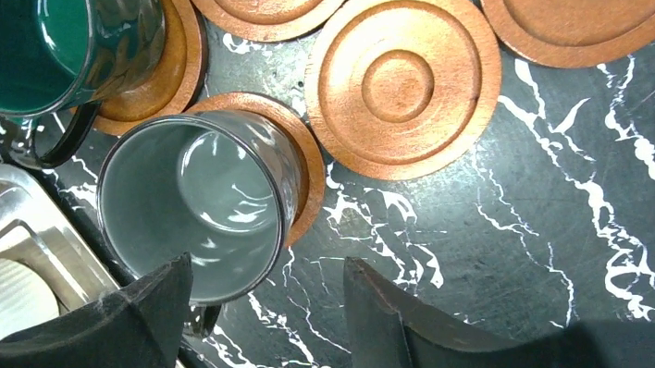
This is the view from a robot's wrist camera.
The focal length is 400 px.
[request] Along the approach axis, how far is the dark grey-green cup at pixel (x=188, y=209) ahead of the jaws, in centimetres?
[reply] Approx. 9.2 cm.
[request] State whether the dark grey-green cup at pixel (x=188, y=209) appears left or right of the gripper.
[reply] Left.
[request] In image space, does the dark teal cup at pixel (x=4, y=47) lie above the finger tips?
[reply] Yes.
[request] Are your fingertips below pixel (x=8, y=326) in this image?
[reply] No.
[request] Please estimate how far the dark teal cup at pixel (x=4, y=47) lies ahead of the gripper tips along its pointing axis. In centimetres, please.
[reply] Approx. 12.2 cm.
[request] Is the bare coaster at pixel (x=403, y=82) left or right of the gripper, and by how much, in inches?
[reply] Right: 3.1 in.
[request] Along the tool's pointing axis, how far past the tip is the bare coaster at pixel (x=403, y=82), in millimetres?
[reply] Approx. 126 mm.
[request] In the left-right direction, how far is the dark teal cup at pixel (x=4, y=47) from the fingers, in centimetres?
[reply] Left: 13.9 cm.
